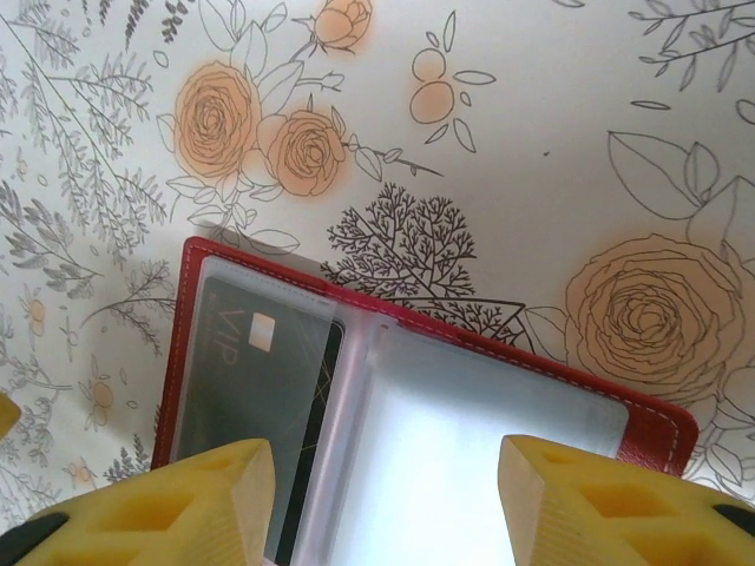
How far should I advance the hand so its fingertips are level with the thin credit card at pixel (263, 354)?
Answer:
about 5.2 centimeters
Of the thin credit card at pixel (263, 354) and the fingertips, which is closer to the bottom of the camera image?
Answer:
the fingertips
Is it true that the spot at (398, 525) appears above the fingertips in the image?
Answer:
no
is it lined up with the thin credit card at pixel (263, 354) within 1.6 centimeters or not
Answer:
no
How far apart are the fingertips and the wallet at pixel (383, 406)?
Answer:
about 4.4 centimeters
